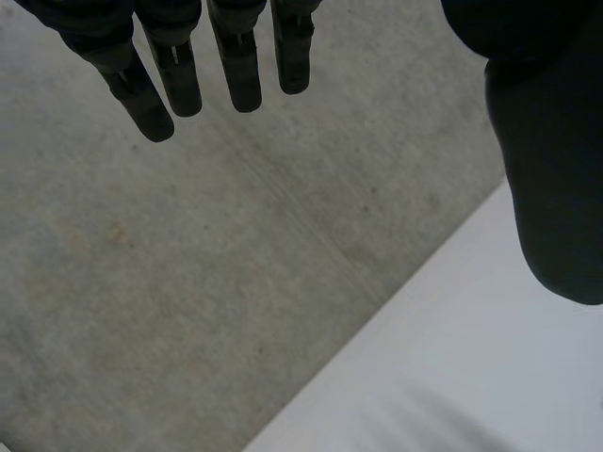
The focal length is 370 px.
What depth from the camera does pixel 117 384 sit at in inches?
23.04

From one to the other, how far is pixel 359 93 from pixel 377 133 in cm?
8.2

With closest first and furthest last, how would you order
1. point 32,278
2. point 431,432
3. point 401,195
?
point 431,432
point 32,278
point 401,195

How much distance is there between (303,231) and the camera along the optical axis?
25.94 inches

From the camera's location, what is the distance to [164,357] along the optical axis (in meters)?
0.601

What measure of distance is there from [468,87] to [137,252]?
0.704 meters

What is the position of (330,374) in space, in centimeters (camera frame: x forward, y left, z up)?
(60.8, -4.6, -23.9)

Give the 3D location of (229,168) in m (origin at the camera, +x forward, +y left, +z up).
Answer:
(0.644, 0.127, 0.106)

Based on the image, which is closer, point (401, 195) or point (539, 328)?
point (539, 328)

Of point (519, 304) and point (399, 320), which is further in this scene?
point (399, 320)

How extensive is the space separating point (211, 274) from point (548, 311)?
47.6 cm

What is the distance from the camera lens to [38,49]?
603mm

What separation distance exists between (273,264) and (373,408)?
0.941 ft

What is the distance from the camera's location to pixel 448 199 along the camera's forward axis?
2.345ft

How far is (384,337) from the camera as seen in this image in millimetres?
571

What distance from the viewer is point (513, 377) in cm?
33.0

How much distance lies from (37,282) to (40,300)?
0.030 m

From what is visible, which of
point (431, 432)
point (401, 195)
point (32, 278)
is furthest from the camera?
point (401, 195)

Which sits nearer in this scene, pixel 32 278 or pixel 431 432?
pixel 431 432

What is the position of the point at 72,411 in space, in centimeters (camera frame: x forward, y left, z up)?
(57.1, 35.9, -28.4)

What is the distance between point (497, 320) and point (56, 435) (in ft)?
2.145

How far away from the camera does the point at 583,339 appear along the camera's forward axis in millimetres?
305

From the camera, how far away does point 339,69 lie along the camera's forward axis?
69.6cm
